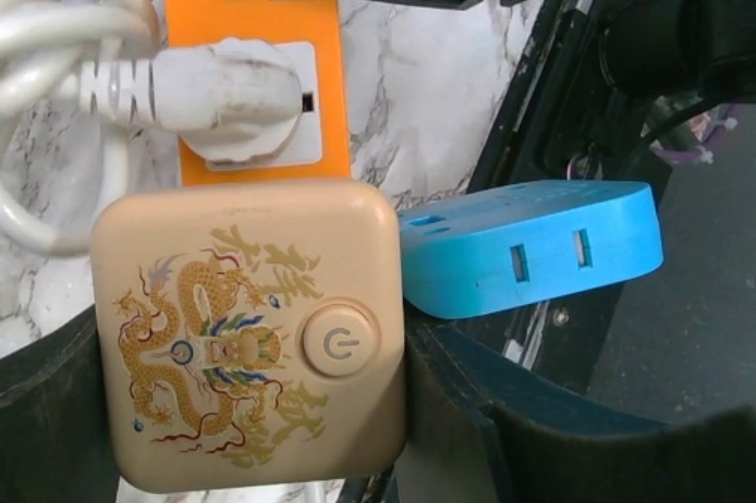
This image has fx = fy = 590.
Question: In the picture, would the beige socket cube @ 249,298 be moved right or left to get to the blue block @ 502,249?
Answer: right

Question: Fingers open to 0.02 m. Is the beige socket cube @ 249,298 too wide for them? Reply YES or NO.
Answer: YES

